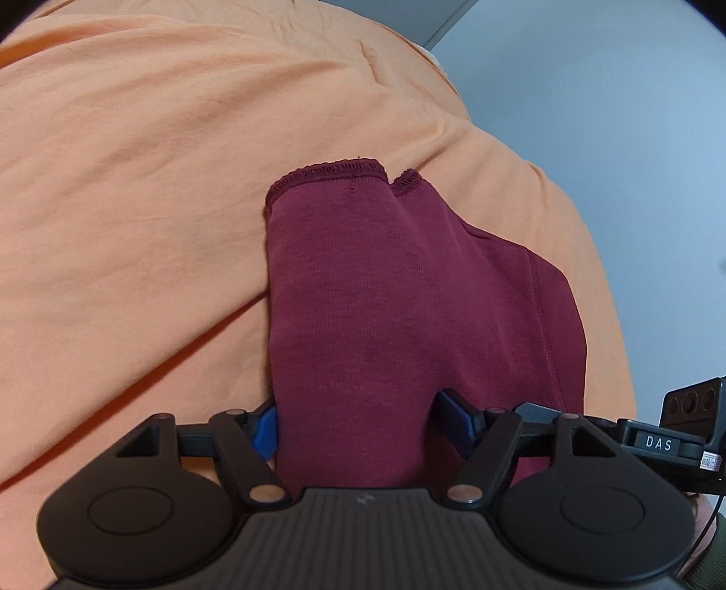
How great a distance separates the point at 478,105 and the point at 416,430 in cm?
245.5

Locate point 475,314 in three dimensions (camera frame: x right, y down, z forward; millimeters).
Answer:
(56, -5, 178)

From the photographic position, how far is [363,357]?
0.127 metres

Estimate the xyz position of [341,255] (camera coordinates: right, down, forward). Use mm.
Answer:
(-11, -27, 136)

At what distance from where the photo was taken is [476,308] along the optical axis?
18.1 centimetres

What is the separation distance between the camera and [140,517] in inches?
1.87

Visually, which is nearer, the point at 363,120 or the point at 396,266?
the point at 396,266

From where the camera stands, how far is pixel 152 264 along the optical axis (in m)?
0.130

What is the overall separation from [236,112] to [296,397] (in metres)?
0.188

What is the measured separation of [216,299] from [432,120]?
284mm

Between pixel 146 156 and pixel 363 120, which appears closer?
pixel 146 156

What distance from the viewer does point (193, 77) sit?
17.0 cm

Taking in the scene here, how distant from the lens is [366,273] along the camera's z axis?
135 millimetres

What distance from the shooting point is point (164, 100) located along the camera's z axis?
0.156 m

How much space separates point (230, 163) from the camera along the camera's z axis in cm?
17.4

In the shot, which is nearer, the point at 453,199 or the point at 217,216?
the point at 217,216

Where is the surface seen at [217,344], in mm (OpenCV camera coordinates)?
(-68, 9, 141)

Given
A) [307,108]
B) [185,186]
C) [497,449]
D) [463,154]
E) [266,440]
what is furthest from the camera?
[463,154]

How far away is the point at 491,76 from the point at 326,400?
2520 mm

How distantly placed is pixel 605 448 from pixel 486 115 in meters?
2.369

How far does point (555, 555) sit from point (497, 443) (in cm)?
4.2

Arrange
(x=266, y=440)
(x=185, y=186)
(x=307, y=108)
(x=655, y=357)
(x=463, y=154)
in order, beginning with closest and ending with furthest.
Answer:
(x=266, y=440), (x=185, y=186), (x=307, y=108), (x=463, y=154), (x=655, y=357)

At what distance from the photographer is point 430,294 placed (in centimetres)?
14.8
